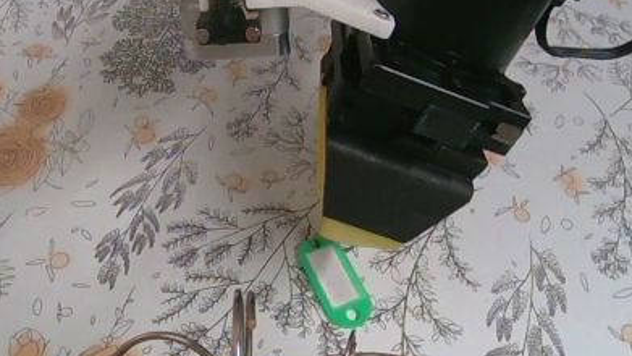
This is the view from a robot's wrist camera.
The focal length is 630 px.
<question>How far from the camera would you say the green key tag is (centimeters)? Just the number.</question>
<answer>30.3</answer>
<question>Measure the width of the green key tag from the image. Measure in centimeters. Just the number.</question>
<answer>2.2</answer>
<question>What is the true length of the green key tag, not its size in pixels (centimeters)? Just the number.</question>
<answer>4.8</answer>
